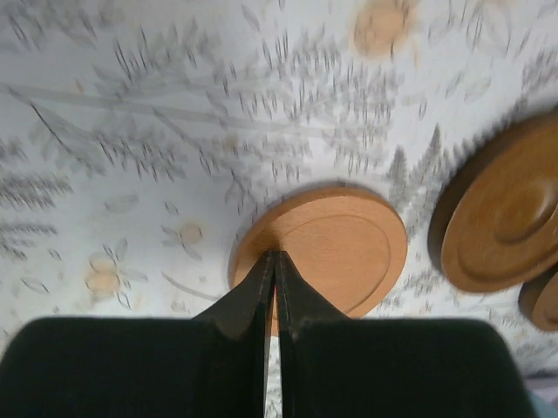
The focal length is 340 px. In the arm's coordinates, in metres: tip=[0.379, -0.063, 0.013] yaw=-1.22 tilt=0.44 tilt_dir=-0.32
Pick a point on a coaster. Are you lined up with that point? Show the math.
Coaster: pixel (342, 234)
Spot straight below the gripper: (268, 247)
Error right in the picture: about 0.033 m
Error up in the picture: about 0.006 m
Picture right, in the arm's axes = (cos(yaw), sin(yaw)) = (cos(-1.22), sin(-1.22)) = (0.344, -0.939)
Picture up, in the arm's axes = (-sin(yaw), cos(yaw)) = (0.939, 0.344)
Move = error right * picture right + error up * picture up = 0.033 * (0.344, -0.939) + 0.006 * (0.939, 0.344) = (0.017, -0.029) m
Target = tip + move = (0.379, -0.063) + (0.017, -0.029) = (0.396, -0.092) m
Distance to move = sqrt(0.017^2 + (-0.029)^2) = 0.034 m
Lined up (within 0.02 m)? 0.034 >= 0.02, so no
